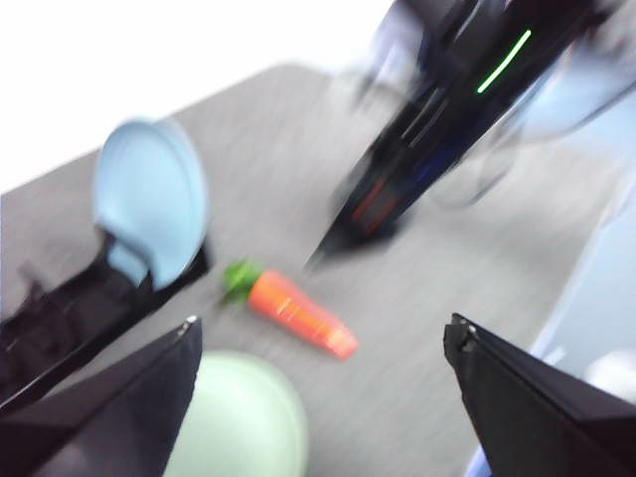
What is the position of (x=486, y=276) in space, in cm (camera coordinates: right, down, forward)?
(20.9, 4.9, 58.6)

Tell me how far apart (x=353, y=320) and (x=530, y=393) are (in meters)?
0.45

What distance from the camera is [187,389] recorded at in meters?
0.12

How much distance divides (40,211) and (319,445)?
56.4 cm

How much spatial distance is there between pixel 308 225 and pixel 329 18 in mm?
770

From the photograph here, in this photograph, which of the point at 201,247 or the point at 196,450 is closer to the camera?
the point at 196,450

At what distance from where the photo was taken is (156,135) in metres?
0.54

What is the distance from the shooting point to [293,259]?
616 mm

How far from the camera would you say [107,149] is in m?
0.57

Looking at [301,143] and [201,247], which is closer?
[201,247]

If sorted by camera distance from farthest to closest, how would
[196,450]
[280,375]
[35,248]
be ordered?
1. [35,248]
2. [280,375]
3. [196,450]

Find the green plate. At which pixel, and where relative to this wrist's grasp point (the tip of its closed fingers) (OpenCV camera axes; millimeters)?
(239, 422), offset (-84, 154, 314)

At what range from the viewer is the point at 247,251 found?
62.8 centimetres

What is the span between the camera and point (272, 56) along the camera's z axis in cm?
110.0

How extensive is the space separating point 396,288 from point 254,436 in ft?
0.81

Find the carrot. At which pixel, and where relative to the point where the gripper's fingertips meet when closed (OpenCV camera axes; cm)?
[299,311], offset (-3.0, 5.7, 39.1)

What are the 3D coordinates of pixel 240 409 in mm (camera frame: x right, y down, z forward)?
(-85, 172, 456)

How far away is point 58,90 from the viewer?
0.75 m

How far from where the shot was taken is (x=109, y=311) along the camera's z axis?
1.758 feet
